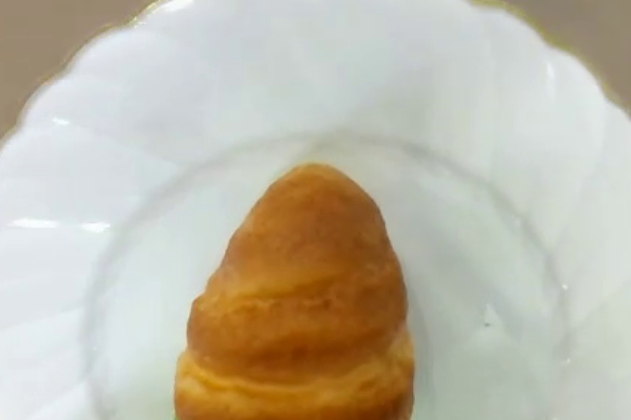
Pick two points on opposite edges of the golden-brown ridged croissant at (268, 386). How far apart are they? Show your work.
Physical size ~ 5.2 cm
Opposite edges: (175, 376), (410, 402)
Size in pixels = sqrt((410 - 175)**2 + (402 - 376)**2) = 236 px
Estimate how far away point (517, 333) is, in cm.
13.2
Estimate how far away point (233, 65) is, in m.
0.110
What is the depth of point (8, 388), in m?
0.152
